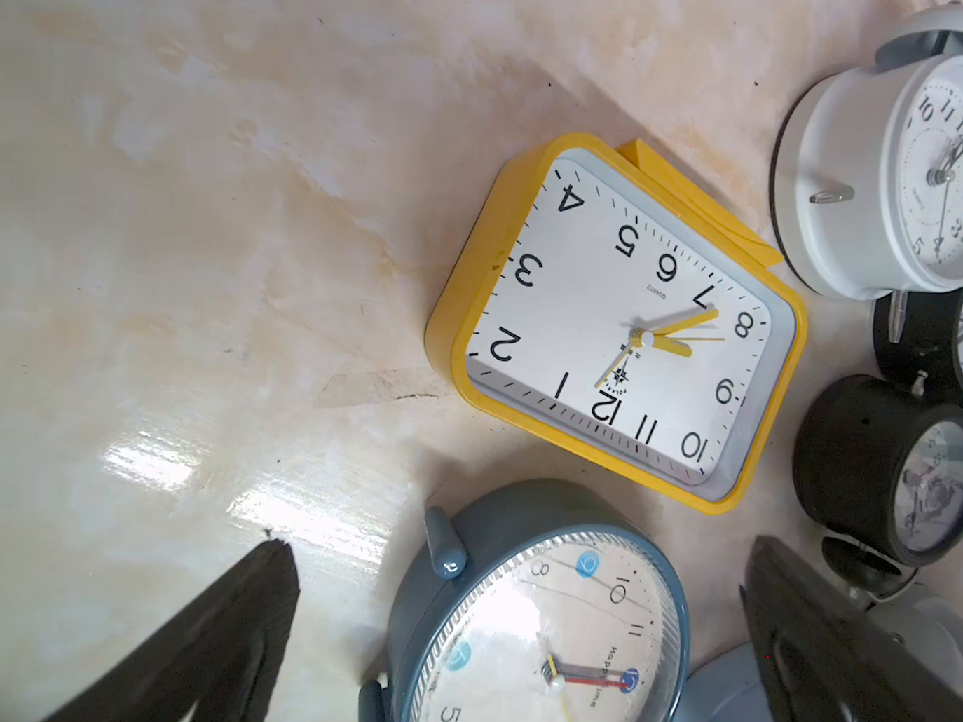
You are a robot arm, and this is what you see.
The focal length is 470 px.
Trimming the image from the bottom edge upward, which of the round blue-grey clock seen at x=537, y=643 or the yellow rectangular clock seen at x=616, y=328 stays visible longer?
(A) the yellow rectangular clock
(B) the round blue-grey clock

A

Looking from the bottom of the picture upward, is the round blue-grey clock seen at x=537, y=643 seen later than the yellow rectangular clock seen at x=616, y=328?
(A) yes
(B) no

B

